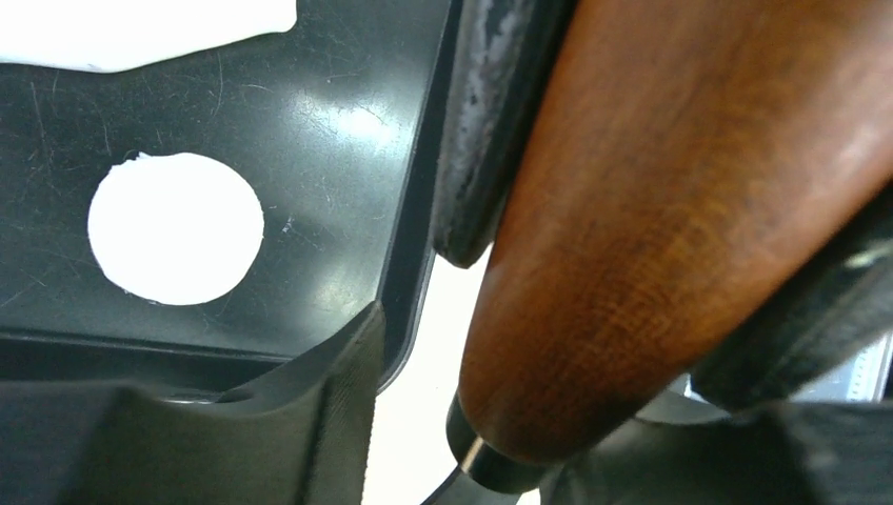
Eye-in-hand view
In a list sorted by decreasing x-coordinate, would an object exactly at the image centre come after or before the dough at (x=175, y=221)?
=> before
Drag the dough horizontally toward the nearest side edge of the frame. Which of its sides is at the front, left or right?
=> left
